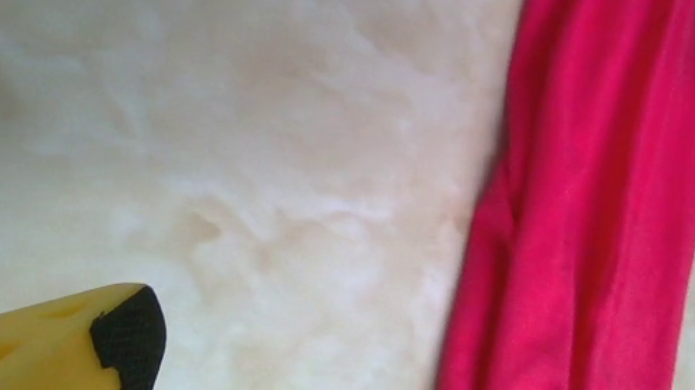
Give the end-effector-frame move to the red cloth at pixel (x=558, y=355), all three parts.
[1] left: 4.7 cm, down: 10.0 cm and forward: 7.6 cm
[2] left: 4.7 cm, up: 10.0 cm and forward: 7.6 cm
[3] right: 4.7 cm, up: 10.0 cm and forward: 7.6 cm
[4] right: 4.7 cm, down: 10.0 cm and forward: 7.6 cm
4

